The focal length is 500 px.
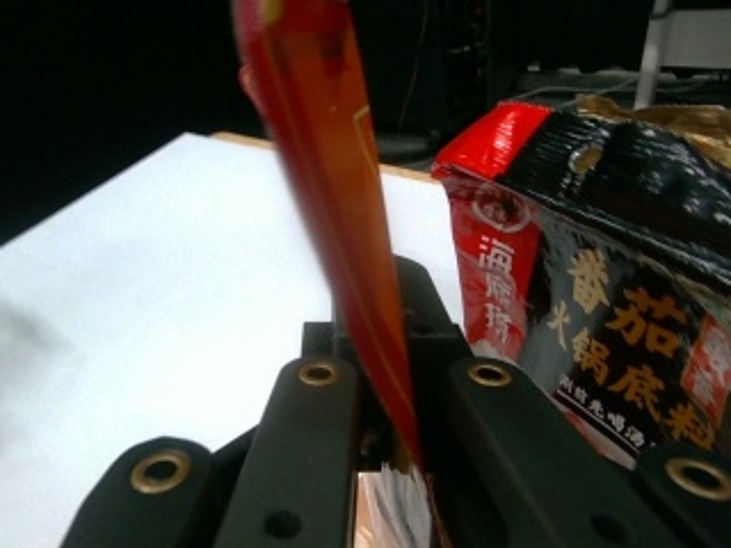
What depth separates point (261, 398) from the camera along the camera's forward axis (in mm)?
365

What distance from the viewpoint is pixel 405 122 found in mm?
1704

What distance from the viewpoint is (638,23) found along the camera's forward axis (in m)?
1.876

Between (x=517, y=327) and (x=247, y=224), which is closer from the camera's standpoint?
(x=517, y=327)

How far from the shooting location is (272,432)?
0.061m

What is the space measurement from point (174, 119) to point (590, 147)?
57.78 inches

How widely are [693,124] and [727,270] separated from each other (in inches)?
3.53

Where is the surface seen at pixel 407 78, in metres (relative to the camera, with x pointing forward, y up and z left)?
(1.602, 0.626, -0.132)

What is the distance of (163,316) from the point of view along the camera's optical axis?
0.455m

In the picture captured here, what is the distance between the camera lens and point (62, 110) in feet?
3.639

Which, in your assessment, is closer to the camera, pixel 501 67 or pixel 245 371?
pixel 245 371

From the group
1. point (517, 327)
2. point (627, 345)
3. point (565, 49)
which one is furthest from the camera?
point (565, 49)

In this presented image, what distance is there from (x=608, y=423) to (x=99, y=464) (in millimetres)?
332

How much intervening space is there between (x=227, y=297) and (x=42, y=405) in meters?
0.179

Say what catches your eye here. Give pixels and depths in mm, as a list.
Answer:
- red-and-black packet (629,309): 171 mm

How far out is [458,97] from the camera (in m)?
1.805

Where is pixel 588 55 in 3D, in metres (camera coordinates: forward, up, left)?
(2.045, 0.871, -0.883)

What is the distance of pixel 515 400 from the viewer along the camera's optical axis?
2.69 inches
